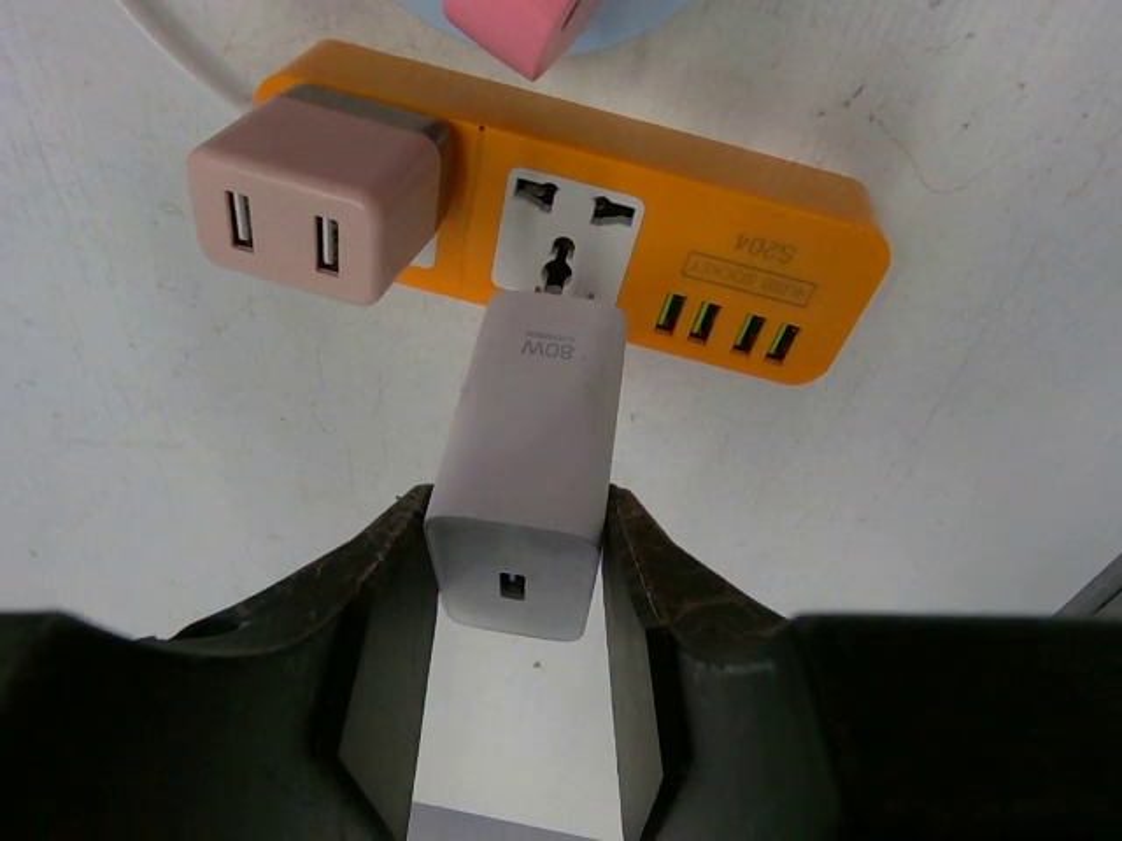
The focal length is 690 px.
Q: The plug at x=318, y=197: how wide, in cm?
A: 5.1 cm
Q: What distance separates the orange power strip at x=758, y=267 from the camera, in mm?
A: 170 mm
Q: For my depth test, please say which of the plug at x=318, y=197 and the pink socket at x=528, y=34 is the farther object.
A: the plug
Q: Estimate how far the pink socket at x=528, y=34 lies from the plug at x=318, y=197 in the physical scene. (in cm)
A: 5.2 cm
